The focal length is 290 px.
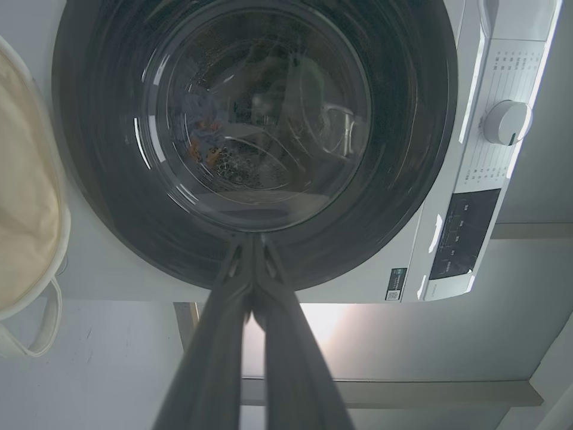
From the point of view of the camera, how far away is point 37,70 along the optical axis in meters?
0.350

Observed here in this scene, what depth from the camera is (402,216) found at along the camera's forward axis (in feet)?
1.443

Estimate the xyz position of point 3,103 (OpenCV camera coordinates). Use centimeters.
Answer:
(-37.7, -15.0, 34.1)

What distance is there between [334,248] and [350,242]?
2.5 centimetres

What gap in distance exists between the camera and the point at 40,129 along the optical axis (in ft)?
1.201

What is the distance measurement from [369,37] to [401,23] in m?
0.038

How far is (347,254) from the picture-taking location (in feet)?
1.473

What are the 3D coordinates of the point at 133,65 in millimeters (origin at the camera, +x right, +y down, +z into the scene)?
(-202, -197, 362)

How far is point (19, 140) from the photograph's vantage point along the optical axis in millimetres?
363

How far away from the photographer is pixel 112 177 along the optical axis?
1.319 feet

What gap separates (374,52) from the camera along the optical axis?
367mm

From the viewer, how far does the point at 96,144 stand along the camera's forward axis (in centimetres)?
37.4

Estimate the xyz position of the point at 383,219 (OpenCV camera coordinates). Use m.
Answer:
(0.139, 0.007, 0.446)

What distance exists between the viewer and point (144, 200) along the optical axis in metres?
0.430
